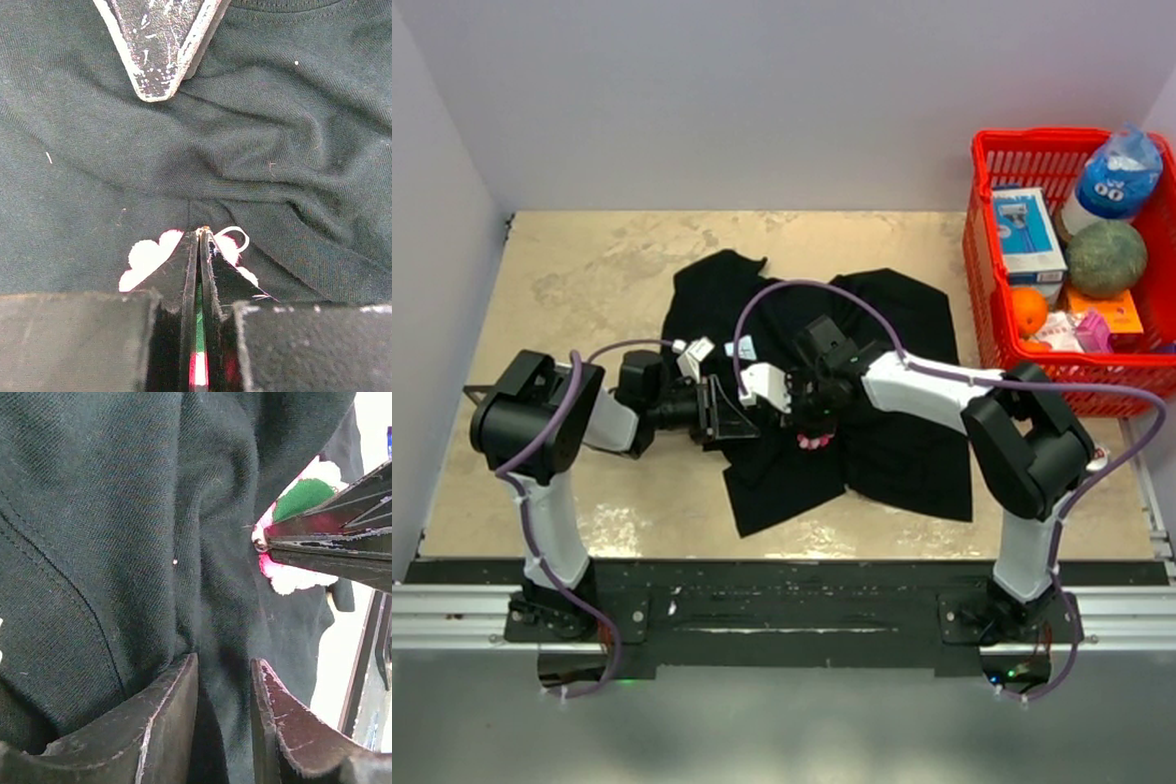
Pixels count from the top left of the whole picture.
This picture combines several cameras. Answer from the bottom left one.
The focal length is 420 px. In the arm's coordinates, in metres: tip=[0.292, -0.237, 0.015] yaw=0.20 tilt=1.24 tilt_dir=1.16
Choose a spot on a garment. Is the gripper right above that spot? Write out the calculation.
Garment: at (54, 495)
Going straight down, the gripper lands at: (215, 665)
Gap right in the image ≈ -0.064 m
Gap up in the image ≈ 0.046 m
Image right, in the arm's axes = (cos(yaw), sin(yaw)) = (cos(0.20), sin(0.20)) = (0.980, 0.199)
Image up, in the arm's axes = (-sin(yaw), cos(yaw)) = (-0.199, 0.980)
Move = gap right × image right + gap up × image up = -0.064 × (0.980, 0.199) + 0.046 × (-0.199, 0.980) = (-0.072, 0.032) m
Goal = tip + move = (0.292, -0.237) + (-0.072, 0.032) = (0.220, -0.205) m
Length of the move = √((-0.072)² + 0.032²) = 0.079 m
Lined up (within 0.02 m)? 0.079 ≥ 0.02, so no
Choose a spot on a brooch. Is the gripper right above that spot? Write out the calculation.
Brooch: at (304, 495)
Going straight down, the gripper lands at: (215, 665)
Gap right in the image ≈ 0.061 m
Gap up in the image ≈ 0.075 m
Image right, in the arm's axes = (cos(yaw), sin(yaw)) = (cos(0.20), sin(0.20)) = (0.980, 0.199)
Image up, in the arm's axes = (-sin(yaw), cos(yaw)) = (-0.199, 0.980)
Move = gap right × image right + gap up × image up = 0.061 × (0.980, 0.199) + 0.075 × (-0.199, 0.980) = (0.045, 0.086) m
Goal = tip + move = (0.292, -0.237) + (0.045, 0.086) = (0.337, -0.151) m
Length of the move = √(0.045² + 0.086²) = 0.097 m
Lined up (within 0.02 m)? 0.097 ≥ 0.02, so no
